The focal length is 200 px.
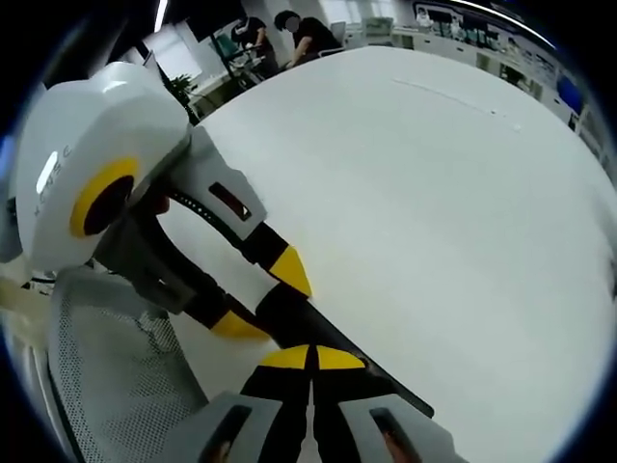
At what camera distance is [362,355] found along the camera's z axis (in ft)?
0.412

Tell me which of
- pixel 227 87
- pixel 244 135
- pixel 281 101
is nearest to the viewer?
pixel 244 135

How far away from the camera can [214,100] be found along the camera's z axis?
1.375 meters

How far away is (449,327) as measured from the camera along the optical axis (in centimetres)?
11.7

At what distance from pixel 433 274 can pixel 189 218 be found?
300mm

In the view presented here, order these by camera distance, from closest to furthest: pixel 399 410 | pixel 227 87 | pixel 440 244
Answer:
pixel 399 410, pixel 440 244, pixel 227 87

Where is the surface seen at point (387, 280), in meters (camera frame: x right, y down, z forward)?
(0.059, 0.024, 0.148)

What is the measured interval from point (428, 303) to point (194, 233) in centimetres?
26.8

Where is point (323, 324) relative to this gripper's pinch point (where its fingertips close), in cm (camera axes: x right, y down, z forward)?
(-0.2, 0.1, 1.5)

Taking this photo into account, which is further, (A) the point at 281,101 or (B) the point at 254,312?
(A) the point at 281,101

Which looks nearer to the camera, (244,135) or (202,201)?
(202,201)

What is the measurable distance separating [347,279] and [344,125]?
0.735ft

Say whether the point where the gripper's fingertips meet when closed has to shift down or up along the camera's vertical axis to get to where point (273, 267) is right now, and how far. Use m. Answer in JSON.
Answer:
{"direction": "up", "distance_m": 0.043}

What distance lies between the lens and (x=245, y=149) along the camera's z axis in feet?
0.960

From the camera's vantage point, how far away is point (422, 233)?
0.509 ft

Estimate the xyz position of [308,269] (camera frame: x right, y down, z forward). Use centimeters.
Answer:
(-0.1, 1.7, 17.0)

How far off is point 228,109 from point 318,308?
0.598 m

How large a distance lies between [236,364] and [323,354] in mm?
100

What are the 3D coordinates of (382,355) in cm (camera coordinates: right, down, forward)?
(5.1, 7.6, 12.4)

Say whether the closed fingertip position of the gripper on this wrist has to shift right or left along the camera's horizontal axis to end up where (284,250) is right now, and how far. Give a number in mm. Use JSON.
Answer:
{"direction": "left", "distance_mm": 28}

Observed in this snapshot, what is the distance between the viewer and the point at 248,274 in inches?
7.23

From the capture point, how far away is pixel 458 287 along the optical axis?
0.127 metres

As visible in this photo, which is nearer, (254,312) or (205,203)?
(205,203)

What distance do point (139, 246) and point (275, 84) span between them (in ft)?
2.070

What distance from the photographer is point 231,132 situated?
0.350 metres

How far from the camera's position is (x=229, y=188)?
0.338ft

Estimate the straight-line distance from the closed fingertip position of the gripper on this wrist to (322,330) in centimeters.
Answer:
1.3
